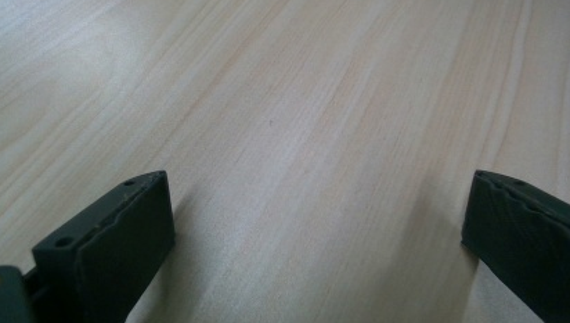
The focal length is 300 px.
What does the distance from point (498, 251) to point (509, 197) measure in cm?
1.4

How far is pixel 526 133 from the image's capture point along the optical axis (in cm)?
11.6

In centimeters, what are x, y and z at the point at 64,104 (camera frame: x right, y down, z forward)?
(-9.0, -2.3, 12.3)

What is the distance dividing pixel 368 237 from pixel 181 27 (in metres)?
0.126

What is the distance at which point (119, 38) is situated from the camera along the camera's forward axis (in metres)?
0.140

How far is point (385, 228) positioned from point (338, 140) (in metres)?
0.036

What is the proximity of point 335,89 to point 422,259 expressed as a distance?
73 mm

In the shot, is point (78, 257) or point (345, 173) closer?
point (78, 257)

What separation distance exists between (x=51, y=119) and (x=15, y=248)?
50mm

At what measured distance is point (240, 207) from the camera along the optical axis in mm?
104

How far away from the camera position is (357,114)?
121 millimetres

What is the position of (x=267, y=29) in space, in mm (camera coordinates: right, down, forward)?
(-8, -62, 142)

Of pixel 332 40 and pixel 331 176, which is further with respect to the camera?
pixel 332 40

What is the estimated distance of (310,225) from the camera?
101 millimetres

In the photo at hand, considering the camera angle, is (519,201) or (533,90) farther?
(533,90)

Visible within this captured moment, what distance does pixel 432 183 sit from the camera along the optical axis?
107 mm

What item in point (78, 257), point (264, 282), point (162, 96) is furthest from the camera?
point (162, 96)

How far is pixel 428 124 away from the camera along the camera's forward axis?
0.118m

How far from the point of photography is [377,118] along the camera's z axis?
12.0cm

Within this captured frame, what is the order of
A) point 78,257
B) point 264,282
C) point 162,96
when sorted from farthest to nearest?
point 162,96 > point 264,282 > point 78,257

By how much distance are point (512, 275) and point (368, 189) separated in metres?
0.048

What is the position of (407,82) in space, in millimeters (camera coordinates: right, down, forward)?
(52, -34, 128)

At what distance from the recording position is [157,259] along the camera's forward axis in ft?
0.259
